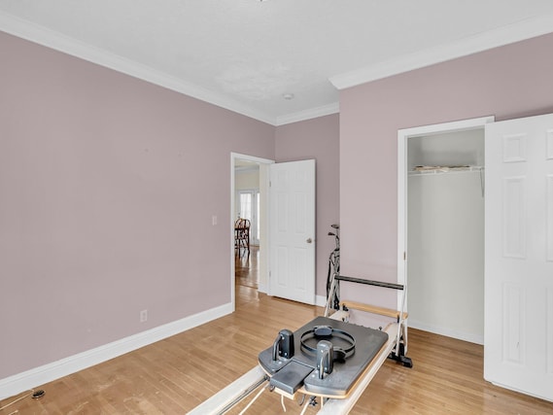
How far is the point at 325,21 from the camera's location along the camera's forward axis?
227 cm

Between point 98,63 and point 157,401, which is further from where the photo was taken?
point 98,63

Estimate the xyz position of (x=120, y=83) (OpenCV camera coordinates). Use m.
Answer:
(-1.52, -1.22, 2.94)

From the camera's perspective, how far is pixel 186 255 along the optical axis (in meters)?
3.51

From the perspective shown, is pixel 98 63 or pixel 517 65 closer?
pixel 517 65

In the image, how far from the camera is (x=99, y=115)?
2.79 meters

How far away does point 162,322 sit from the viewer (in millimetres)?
3259

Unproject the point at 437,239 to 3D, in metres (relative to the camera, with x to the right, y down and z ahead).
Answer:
(1.83, 0.36, 3.26)

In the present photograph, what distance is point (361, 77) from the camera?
120 inches

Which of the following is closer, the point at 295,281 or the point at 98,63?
the point at 98,63

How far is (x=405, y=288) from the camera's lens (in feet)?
8.92

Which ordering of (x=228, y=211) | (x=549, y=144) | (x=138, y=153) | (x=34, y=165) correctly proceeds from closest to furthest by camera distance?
(x=549, y=144) < (x=34, y=165) < (x=138, y=153) < (x=228, y=211)

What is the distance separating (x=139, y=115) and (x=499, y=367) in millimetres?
3957

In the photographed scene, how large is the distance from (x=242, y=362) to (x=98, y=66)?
9.97 feet

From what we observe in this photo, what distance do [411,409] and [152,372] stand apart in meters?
2.10

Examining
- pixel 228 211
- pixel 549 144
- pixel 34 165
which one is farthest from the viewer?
pixel 228 211

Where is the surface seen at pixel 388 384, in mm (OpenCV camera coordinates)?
(909, 1435, 2352)

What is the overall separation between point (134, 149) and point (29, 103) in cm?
85

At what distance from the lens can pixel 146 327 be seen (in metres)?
3.12

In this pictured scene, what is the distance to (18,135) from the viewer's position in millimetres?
2365

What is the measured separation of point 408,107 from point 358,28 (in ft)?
2.98

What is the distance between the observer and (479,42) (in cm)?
241

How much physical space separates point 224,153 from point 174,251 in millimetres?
1411
